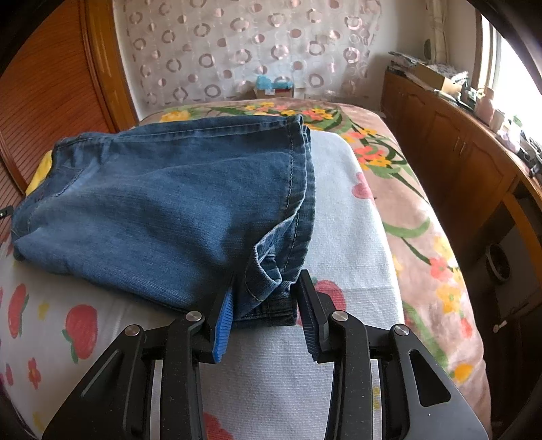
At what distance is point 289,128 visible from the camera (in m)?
0.206

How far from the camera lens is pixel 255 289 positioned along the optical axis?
0.102 m

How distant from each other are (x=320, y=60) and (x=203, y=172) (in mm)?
1773

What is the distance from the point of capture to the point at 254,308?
0.105 metres

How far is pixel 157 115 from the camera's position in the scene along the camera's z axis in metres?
1.050

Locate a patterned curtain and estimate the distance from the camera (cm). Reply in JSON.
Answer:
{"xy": [237, 51], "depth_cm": 127.4}

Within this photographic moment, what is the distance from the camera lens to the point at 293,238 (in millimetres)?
135

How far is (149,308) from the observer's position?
0.105 metres

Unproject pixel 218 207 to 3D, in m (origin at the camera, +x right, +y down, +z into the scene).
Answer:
(-0.034, -0.012, 0.150)

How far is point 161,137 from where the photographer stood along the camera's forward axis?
0.226m

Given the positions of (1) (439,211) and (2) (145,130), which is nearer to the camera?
(2) (145,130)

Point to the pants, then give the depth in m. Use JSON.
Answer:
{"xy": [163, 210], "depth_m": 0.141}

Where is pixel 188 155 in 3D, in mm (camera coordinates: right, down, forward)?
(-81, -74, 205)

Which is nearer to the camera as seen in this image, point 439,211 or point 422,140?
point 439,211

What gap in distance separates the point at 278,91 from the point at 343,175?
1.572 m

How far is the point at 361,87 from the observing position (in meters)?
1.381

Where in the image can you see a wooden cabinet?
(457, 162)

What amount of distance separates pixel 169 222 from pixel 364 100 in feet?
6.497

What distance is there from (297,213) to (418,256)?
0.427m

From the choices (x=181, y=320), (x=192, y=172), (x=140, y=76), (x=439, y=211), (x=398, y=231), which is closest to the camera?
(x=181, y=320)
